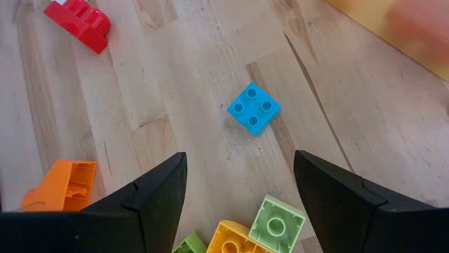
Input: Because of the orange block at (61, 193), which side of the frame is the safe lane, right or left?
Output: Right
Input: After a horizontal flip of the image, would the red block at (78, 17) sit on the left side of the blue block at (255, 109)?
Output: No
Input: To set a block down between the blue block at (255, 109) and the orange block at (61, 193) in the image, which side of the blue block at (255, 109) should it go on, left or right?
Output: Left
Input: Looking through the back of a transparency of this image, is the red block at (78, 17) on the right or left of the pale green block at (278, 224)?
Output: Right
